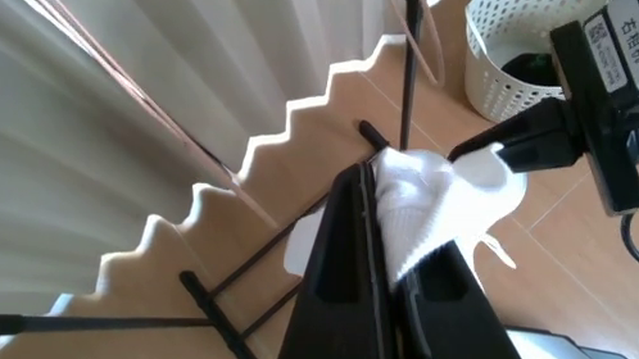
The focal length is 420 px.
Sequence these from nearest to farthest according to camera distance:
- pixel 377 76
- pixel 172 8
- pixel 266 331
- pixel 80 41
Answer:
pixel 80 41 → pixel 172 8 → pixel 266 331 → pixel 377 76

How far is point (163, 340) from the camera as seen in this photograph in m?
1.295

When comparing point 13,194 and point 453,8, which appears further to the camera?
point 453,8

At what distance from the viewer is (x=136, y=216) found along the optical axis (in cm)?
122.3

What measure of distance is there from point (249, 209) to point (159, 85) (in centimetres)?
56.0

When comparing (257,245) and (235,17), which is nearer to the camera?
(235,17)

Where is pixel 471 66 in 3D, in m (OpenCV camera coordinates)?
(0.441, -0.329, 1.200)

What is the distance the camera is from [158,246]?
1.392 metres

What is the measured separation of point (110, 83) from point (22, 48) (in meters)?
0.146

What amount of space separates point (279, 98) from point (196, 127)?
31.0 centimetres

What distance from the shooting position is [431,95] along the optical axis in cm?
141.4

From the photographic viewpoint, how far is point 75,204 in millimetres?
1014

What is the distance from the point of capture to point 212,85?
3.607 feet

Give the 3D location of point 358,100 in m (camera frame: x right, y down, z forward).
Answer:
(0.136, -0.271, 1.445)

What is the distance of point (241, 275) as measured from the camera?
131.8 centimetres

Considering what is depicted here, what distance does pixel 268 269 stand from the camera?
1309 mm

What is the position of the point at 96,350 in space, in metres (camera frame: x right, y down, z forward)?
(-0.694, 0.537, 1.315)

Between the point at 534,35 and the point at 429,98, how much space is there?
0.407m

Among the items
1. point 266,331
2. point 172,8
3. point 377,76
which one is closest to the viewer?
point 172,8

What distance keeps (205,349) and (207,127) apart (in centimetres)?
66.9

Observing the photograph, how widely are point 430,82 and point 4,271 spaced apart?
1.324 meters

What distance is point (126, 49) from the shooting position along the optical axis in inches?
32.40
